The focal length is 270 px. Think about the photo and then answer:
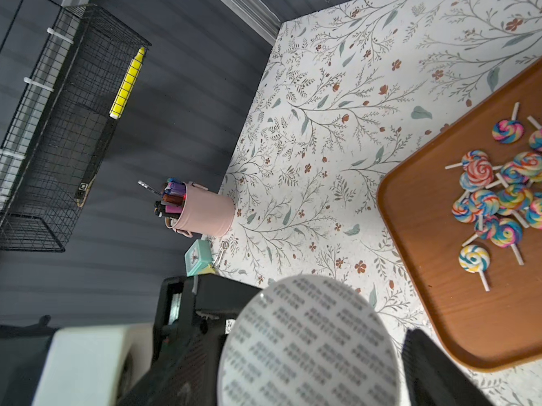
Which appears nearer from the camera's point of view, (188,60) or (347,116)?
(347,116)

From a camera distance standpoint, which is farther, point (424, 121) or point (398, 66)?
point (398, 66)

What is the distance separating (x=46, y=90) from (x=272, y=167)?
0.42 metres

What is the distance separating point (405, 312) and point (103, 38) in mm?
670

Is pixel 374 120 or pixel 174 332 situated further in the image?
pixel 374 120

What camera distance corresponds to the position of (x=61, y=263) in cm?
64.3

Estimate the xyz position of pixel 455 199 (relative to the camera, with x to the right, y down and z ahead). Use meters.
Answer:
(0.207, -0.004, 0.283)

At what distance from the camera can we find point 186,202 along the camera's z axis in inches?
22.45

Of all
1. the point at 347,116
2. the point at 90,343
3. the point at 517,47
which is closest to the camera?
the point at 90,343

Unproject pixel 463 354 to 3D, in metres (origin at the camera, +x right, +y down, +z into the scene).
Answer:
(0.187, 0.136, 0.249)

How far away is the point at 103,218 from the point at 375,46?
64.5 centimetres

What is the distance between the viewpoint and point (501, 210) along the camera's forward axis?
0.24m

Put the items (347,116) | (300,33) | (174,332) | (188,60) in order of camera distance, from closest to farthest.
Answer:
(174,332)
(347,116)
(300,33)
(188,60)

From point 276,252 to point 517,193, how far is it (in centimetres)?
36.0

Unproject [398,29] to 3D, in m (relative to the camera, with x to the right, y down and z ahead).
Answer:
(0.202, -0.258, 0.400)

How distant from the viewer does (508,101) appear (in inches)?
10.25

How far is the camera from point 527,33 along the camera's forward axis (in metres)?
0.26

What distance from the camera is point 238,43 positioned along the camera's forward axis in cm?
70.9

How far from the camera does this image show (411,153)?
0.34 meters

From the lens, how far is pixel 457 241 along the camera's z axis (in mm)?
273

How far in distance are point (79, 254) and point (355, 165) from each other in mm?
609

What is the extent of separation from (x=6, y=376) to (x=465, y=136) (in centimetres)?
37.4

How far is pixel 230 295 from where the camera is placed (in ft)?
0.54
